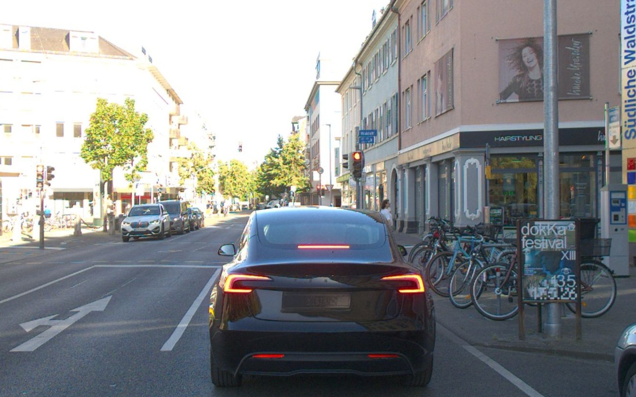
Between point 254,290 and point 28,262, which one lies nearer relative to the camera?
point 254,290

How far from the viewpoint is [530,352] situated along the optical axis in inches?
312

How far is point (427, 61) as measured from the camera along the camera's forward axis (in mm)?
33231

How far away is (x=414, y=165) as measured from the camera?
36.5 metres

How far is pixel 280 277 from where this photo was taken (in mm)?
5762

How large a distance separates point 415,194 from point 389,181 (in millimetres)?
6243

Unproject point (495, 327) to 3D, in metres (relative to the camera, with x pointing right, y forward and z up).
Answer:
(2.14, 9.45, -1.49)

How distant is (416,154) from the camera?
35.4 m

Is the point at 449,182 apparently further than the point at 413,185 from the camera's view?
No

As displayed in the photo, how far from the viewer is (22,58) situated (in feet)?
259

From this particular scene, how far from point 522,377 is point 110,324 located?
5253 mm

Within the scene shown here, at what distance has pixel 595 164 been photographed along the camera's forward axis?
1048 inches

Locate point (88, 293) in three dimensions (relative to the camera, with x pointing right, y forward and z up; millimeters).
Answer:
(-3946, 13247, -1558)

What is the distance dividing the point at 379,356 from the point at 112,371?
2731mm

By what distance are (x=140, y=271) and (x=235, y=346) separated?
1214 cm

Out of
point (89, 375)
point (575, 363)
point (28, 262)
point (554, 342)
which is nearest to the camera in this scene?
point (89, 375)

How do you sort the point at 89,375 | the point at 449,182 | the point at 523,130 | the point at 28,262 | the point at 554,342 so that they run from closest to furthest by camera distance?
the point at 89,375 < the point at 554,342 < the point at 28,262 < the point at 523,130 < the point at 449,182

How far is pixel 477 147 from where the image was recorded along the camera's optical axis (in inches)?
1075

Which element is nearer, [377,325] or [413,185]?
[377,325]

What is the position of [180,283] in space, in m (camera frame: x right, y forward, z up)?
(-2.62, 14.77, -1.54)

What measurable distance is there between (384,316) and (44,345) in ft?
14.5

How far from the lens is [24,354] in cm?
780

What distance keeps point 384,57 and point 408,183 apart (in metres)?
10.6
